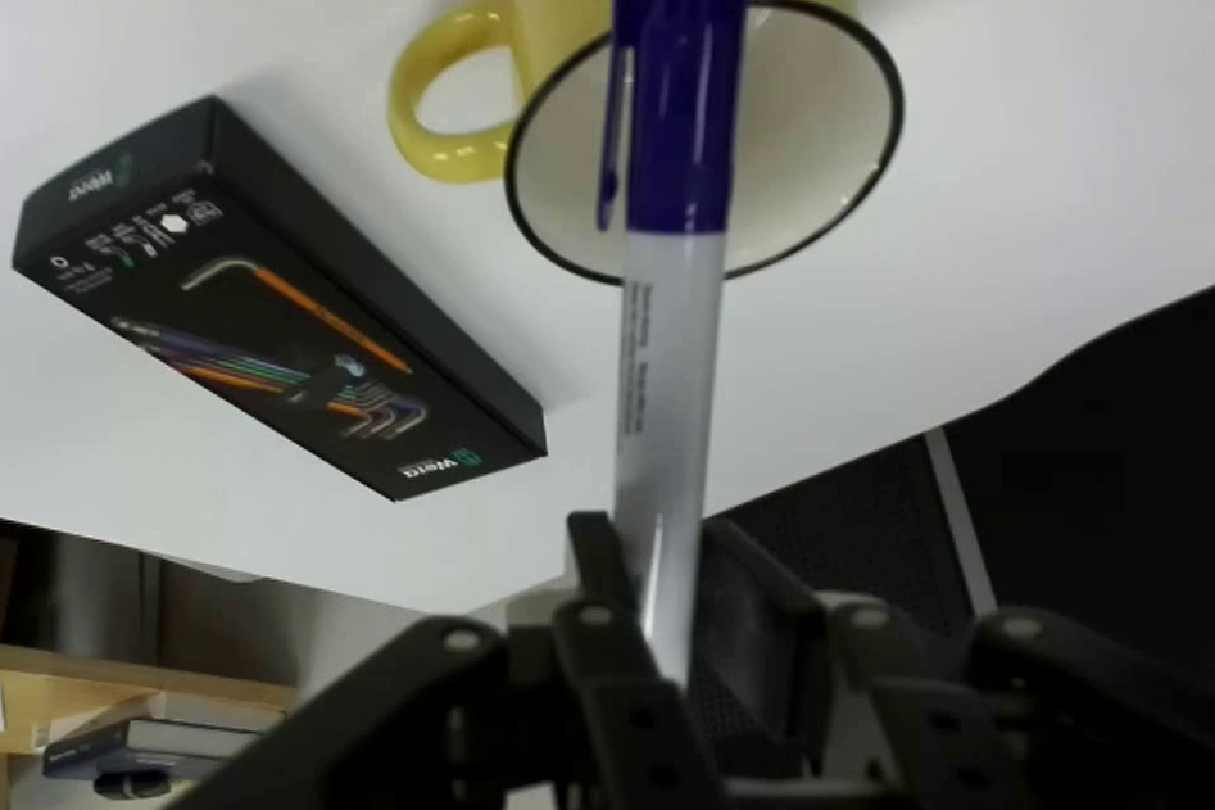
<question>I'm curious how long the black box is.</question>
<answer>0.252 m</answer>
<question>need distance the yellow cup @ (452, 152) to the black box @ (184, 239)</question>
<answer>0.125 m</answer>
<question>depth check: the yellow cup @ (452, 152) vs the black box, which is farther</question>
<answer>the black box</answer>
